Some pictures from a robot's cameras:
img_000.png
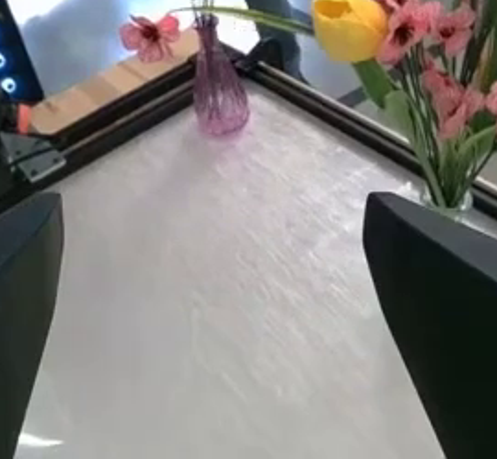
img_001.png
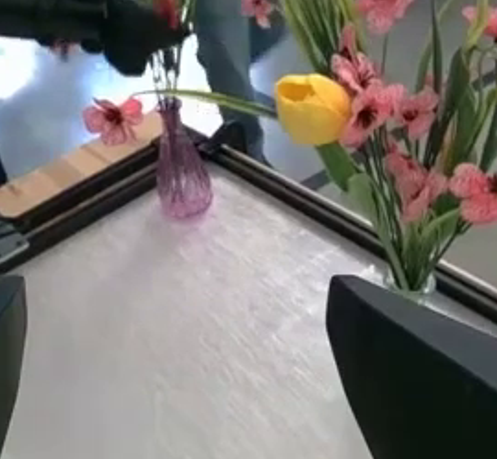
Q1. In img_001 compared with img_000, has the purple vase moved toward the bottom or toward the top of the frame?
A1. toward the bottom

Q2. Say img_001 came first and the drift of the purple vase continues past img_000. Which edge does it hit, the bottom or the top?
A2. the top

